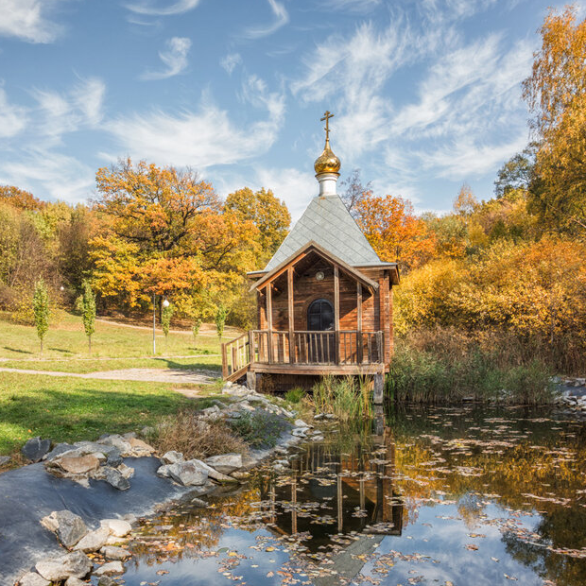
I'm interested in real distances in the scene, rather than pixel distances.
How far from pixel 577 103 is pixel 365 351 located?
47.1 feet

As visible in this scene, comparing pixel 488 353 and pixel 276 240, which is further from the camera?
pixel 276 240

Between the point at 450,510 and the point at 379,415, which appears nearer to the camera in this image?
the point at 450,510

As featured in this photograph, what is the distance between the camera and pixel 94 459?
6.33 metres

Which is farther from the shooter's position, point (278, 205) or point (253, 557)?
point (278, 205)

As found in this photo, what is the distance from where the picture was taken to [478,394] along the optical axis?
15.0 m

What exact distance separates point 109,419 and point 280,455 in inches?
132

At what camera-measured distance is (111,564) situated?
14.9 feet

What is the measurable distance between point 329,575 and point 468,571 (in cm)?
143

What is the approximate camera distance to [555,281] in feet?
55.3

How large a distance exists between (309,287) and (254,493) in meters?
9.67

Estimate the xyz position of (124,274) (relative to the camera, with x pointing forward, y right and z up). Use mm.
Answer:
(31445, -11663, 1258)

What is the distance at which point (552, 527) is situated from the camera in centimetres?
568

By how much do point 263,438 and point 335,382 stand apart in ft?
14.4

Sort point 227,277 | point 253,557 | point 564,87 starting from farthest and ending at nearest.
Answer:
point 227,277
point 564,87
point 253,557

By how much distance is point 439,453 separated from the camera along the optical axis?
9.15 m

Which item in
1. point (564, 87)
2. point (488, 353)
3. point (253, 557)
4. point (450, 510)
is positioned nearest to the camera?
point (253, 557)

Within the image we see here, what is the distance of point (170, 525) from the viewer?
571 cm

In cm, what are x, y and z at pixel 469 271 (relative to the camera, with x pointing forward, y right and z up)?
(1974, 719, 84)

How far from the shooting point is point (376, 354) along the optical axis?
48.2ft

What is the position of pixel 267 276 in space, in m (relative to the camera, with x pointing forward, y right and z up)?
(14.18, -0.79, 0.49)

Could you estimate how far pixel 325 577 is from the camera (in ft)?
14.8

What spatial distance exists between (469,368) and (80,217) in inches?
1558
